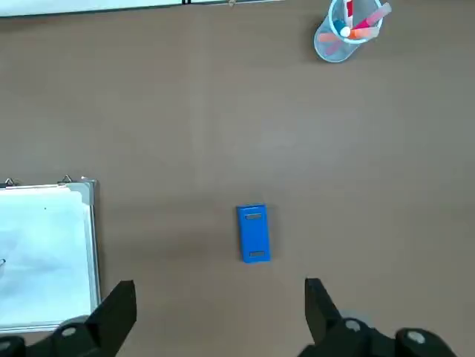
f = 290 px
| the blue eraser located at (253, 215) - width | 5.5 cm |
